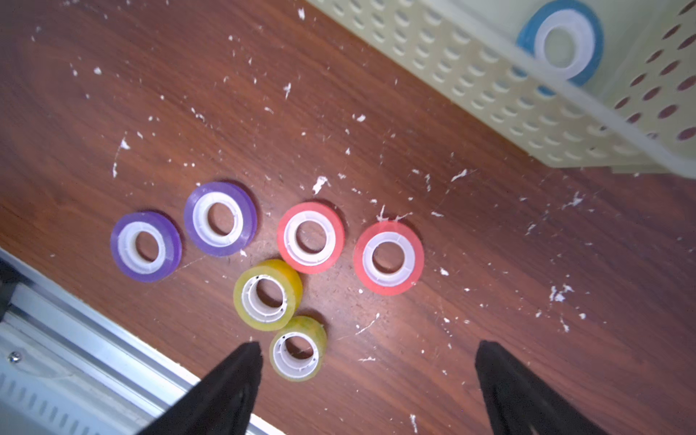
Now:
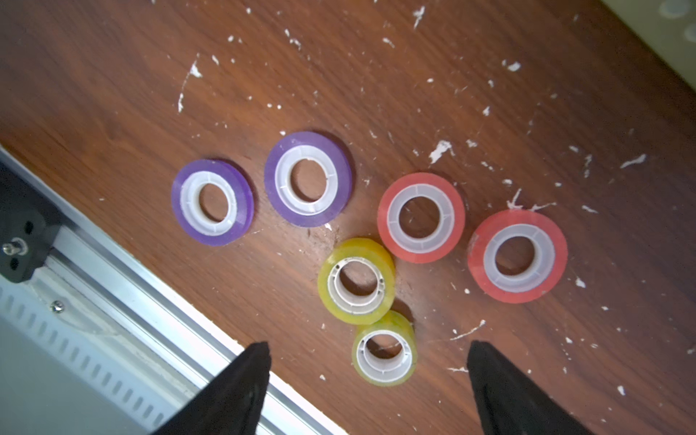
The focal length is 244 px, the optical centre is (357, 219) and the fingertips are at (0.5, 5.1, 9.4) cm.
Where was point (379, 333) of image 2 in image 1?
[290, 335]
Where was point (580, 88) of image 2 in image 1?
[410, 128]
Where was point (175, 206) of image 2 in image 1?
[115, 253]
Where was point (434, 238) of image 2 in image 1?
[324, 251]
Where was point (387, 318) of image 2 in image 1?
[296, 322]
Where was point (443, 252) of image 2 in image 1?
[331, 262]
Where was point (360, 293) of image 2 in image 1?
[276, 305]
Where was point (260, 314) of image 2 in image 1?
[196, 336]
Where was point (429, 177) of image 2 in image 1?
[312, 205]
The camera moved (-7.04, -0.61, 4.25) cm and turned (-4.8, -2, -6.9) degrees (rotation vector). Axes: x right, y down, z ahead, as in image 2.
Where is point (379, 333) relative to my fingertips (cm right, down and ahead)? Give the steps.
Same point in image 1: (290, 335)
Lens distortion: small
With the camera's turn undone = (290, 335) rotated by (4.8, 2, 6.9) degrees = (290, 302)
Parallax in x = 290 − 379 = -89 px
Pixels from centre = 290 − 357 = -67 px
Depth = (focal length × move right − pixels from centre × move ahead) / parallax = (244 × (-7.04) − (-67) × 4.25) / (-89) = (-1717.76 − (-284.75)) / (-89) = -1433.01 / (-89) = 16.1 cm
Right of the camera ≈ 1.4 cm
Down from the camera ≈ 7.1 cm
Offset = (right, down, depth) − fingertips = (1.4, 7.1, 16.1) − (0.5, 5.1, 9.4) = (0.9, 2.0, 6.7) cm
Would closing now pinch that exact spot? no
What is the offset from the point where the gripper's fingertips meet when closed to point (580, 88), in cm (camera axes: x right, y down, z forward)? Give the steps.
Same point in image 1: (410, 128)
Lens distortion: small
With the camera's turn undone = (410, 128) rotated by (4.8, 2, 6.9) degrees = (433, 111)
Parallax in x = 433 − 580 = -147 px
Pixels from centre = 433 − 357 = 76 px
Depth = (focal length × move right − pixels from centre × move ahead) / parallax = (244 × (-7.04) − 76 × 4.25) / (-147) = (-1717.76 − 323) / (-147) = -2040.76 / (-147) = 13.9 cm
Right of the camera ≈ 12.7 cm
Down from the camera ≈ -7.0 cm
Offset = (right, down, depth) − fingertips = (12.7, -7.0, 13.9) − (0.5, 5.1, 9.4) = (12.2, -12.1, 4.5) cm
Would closing now pinch that exact spot? no
